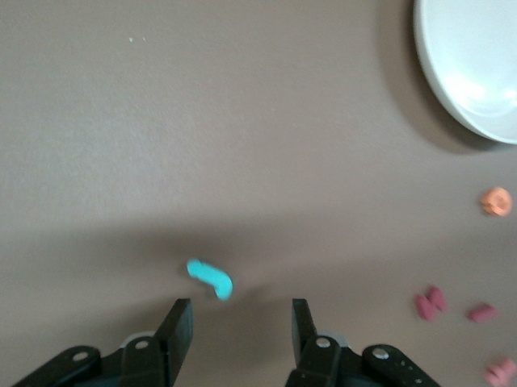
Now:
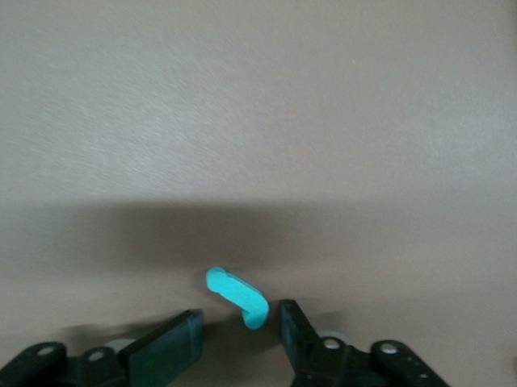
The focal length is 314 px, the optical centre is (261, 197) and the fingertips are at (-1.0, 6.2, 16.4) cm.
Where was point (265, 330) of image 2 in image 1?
[232, 300]
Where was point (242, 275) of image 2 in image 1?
[212, 262]
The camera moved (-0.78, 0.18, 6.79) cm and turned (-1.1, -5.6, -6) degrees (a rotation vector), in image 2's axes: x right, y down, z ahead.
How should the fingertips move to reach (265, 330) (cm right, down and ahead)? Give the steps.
Same point in image 1: (232, 300)
Lens distortion: small
Without the rotation = (232, 300) rotated by (1.1, 5.6, 6) degrees = (253, 291)
Shift in y = 291 − 330 = -39 px
Pixels from centre = 291 − 197 = 94 px
Depth = (focal length × move down − pixels from centre × move ahead) / shift = (314 × 0.18 − 94 × 6.79) / (-39) = (56.52 − 638.26) / (-39) = -581.74 / (-39) = 14.9 cm
Right of the camera = (x − centre x) × depth / focal length = (265 − 261) × 14.9 / 314 = 0.2 cm
Down from the camera = (y − centre y) × depth / focal length = (330 − 197) × 14.9 / 314 = 6.3 cm
Offset = (right, down, depth) − fingertips = (0.2, 6.3, 14.9) − (-1.0, 6.2, 16.4) = (1.2, 0.1, -1.5) cm
Between the fingers? yes
